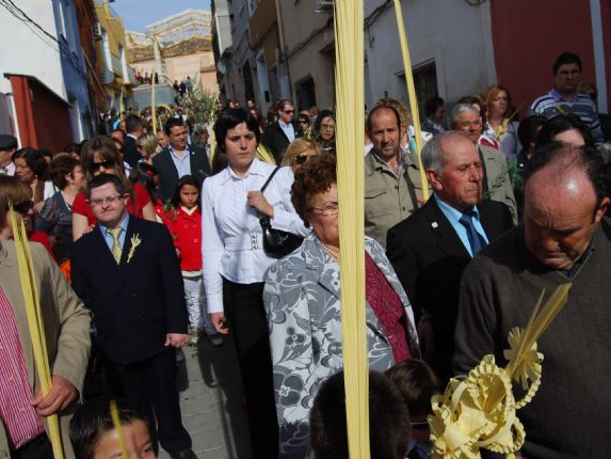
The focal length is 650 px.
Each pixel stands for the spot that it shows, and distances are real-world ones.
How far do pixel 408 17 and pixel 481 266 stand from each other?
1048 centimetres

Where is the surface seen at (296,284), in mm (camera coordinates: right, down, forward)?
(-34, 218, 2582)

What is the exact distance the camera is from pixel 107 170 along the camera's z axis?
5.09 metres

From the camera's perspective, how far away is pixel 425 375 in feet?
8.42

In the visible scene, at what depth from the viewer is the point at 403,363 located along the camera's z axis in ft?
8.55

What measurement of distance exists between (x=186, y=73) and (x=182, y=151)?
5348cm

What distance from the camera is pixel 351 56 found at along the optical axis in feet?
3.60

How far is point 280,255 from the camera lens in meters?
3.70

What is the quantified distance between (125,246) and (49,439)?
59.6 inches

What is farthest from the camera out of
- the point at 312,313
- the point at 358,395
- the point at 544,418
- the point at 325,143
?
the point at 325,143

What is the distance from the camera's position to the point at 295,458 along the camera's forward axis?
2469 millimetres

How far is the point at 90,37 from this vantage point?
28382 mm

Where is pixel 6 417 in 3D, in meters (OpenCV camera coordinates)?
(-1.14, 0.72, 2.49)

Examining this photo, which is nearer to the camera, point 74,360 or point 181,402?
point 74,360

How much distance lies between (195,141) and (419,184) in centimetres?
847

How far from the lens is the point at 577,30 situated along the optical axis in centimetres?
746

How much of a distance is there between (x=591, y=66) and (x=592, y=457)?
20.9ft

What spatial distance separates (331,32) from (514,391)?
14.2 meters

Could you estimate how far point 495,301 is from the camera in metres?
2.15

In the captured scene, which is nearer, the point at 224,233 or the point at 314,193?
the point at 314,193

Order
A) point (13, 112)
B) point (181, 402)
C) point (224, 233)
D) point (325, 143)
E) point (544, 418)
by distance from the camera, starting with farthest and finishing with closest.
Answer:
point (13, 112), point (325, 143), point (181, 402), point (224, 233), point (544, 418)

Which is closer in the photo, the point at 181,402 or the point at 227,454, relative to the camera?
the point at 227,454

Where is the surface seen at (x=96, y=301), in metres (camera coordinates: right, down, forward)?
(-1.25, 0.43, 3.90)
